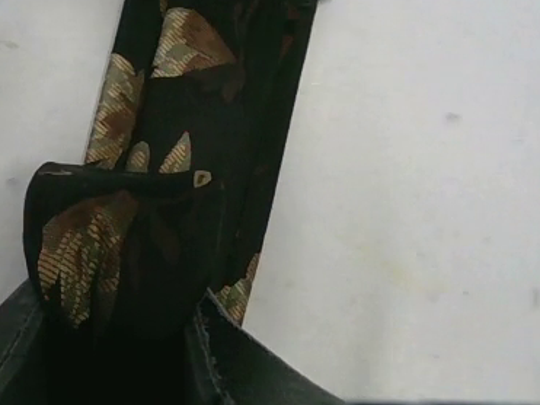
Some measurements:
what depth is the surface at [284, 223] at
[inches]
Roughly 6.9 in.

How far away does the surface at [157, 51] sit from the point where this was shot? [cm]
Its depth is about 16.5 cm.

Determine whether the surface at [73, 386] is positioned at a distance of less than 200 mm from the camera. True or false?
true

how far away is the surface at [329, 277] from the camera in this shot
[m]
Maybe 0.178 m.

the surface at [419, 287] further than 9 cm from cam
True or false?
true

